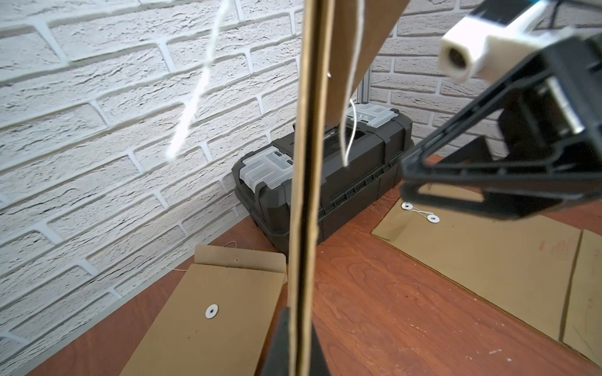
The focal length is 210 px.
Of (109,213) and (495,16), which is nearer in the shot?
(495,16)

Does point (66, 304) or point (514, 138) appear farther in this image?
point (66, 304)

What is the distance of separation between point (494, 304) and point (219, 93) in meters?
0.64

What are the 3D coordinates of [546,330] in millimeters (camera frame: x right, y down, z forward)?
(375, 191, 316)

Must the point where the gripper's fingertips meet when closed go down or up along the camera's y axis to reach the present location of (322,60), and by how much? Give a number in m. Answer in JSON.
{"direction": "up", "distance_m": 0.083}

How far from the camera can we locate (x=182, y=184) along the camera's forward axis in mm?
496

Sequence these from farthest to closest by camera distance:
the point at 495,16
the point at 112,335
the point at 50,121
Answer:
the point at 112,335
the point at 50,121
the point at 495,16

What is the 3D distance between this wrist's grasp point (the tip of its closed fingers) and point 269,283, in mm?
322

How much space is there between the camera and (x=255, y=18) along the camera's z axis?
0.46m

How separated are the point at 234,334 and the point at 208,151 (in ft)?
1.21

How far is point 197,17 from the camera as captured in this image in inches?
15.44

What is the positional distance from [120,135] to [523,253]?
2.569 ft

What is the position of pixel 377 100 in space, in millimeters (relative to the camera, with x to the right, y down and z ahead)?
(293, -318, 767)

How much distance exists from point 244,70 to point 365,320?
1.776 feet

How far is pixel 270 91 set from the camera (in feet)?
1.80

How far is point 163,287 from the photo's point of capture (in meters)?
0.47

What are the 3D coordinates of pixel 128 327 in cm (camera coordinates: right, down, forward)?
(-33.6, 25.0, 42.2)

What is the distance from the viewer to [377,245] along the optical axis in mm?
460

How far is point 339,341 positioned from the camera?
0.34m

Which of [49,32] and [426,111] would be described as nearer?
[49,32]

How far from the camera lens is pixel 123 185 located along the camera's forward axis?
422mm

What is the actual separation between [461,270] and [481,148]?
0.36m

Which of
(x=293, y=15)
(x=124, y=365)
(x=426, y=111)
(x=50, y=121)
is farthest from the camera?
(x=426, y=111)

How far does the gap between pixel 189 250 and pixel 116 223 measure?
177mm

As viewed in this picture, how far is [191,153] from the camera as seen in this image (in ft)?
1.58

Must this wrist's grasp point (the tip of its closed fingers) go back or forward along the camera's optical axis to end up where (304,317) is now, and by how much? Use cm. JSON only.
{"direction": "back", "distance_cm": 2.2}

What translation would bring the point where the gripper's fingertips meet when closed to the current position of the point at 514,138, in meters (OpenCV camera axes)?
(0.128, -0.081, 0.028)
